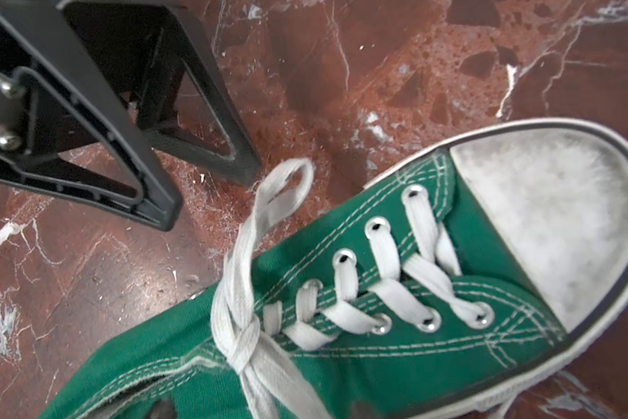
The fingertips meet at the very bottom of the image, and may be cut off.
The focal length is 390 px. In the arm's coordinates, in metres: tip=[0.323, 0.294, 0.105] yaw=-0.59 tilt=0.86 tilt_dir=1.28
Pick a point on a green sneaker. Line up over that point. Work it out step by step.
Green sneaker: at (449, 286)
Spot straight below the gripper: (288, 399)
Error right in the picture ≈ 0.055 m
Error up in the picture ≈ 0.033 m
Picture right, in the arm's axes = (cos(yaw), sin(yaw)) = (cos(-0.59), sin(-0.59)) = (0.831, -0.556)
Picture up, in the arm's axes = (-sin(yaw), cos(yaw)) = (0.556, 0.831)
Move = error right × picture right + error up × picture up = 0.055 × (0.831, -0.556) + 0.033 × (0.556, 0.831) = (0.064, -0.003) m
New position = tip + move = (0.323, 0.294) + (0.064, -0.003) = (0.387, 0.291) m
Distance to move = √(0.064² + (-0.003)²) = 0.064 m
Lined up to begin with (within 0.02 m)? 0.064 ≥ 0.02, so no
